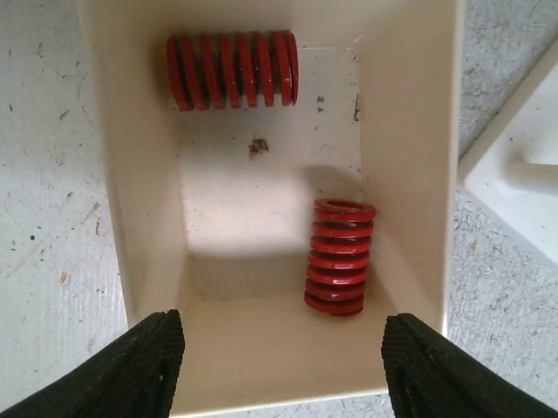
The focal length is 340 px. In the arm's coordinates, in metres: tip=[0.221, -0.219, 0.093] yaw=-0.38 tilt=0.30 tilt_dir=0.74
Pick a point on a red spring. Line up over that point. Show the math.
Red spring: pixel (218, 69)
Going straight down, the gripper lands at: (266, 249)
Gap right in the picture ≈ -0.019 m
Gap up in the picture ≈ 0.084 m
Picture right, in the arm's axes = (cos(yaw), sin(yaw)) = (cos(-0.38), sin(-0.38)) = (0.929, -0.371)
Picture up, in the arm's axes = (-sin(yaw), cos(yaw)) = (0.371, 0.929)
Move = gap right × picture right + gap up × picture up = -0.019 × (0.929, -0.371) + 0.084 × (0.371, 0.929) = (0.014, 0.085) m
Goal = tip + move = (0.221, -0.219) + (0.014, 0.085) = (0.235, -0.134) m
Distance to move = √(0.014² + 0.085²) = 0.086 m
Lined up before moving (within 0.02 m)? 0.086 ≥ 0.02, so no
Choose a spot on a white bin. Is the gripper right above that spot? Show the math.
White bin: pixel (212, 219)
Going straight down, the gripper lands at: (266, 249)
Gap right in the picture ≈ -0.027 m
Gap up in the picture ≈ 0.017 m
Picture right, in the arm's axes = (cos(yaw), sin(yaw)) = (cos(-0.38), sin(-0.38)) = (0.929, -0.371)
Picture up, in the arm's axes = (-sin(yaw), cos(yaw)) = (0.371, 0.929)
Move = gap right × picture right + gap up × picture up = -0.027 × (0.929, -0.371) + 0.017 × (0.371, 0.929) = (-0.019, 0.026) m
Goal = tip + move = (0.221, -0.219) + (-0.019, 0.026) = (0.202, -0.193) m
Distance to move = √((-0.019)² + 0.026²) = 0.032 m
Lined up (within 0.02 m)? 0.032 ≥ 0.02, so no
